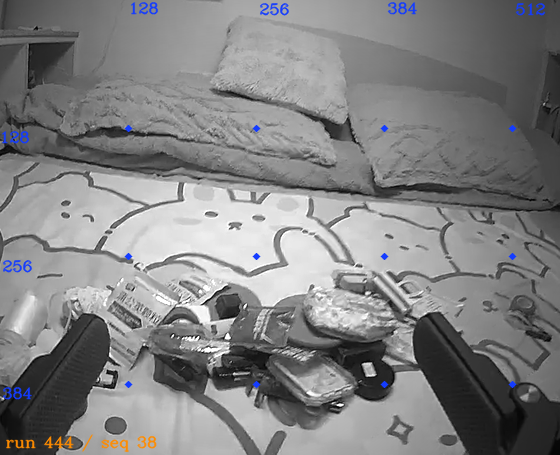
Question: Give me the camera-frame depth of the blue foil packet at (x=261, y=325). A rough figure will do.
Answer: 371 mm.

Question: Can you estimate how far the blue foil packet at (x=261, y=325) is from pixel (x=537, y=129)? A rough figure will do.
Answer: 1690 mm.

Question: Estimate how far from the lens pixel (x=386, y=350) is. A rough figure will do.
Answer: 399 mm.

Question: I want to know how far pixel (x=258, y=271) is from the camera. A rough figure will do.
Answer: 522 mm.

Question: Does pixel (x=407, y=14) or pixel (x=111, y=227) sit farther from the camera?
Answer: Pixel (x=407, y=14).

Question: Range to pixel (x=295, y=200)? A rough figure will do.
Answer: 767 mm.

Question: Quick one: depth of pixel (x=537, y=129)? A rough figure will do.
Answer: 1361 mm.

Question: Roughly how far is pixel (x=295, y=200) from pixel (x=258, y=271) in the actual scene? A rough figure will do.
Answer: 280 mm.

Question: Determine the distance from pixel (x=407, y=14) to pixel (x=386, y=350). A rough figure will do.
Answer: 1213 mm.

